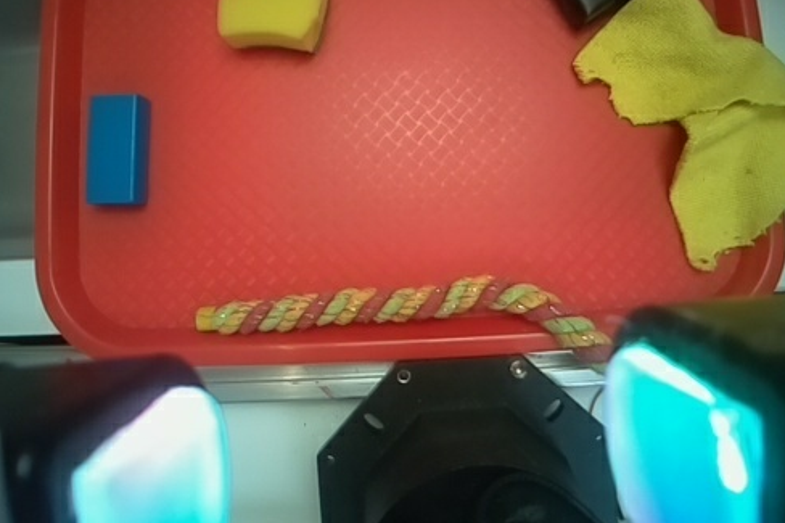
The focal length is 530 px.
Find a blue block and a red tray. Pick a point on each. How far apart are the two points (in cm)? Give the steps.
Blue block: at (119, 150), depth: about 29.2 cm
Red tray: at (414, 192), depth: about 30.6 cm
Offset across the image: about 16.7 cm
Depth offset = 30.6 - 29.2 = 1.4 cm
Straight-line distance = sqrt(offset across the image^2 + depth offset^2) = sqrt(16.7^2 + 1.4^2) = 16.8 cm
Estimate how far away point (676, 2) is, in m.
0.305
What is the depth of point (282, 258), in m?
0.300
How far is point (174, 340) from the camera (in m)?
0.283
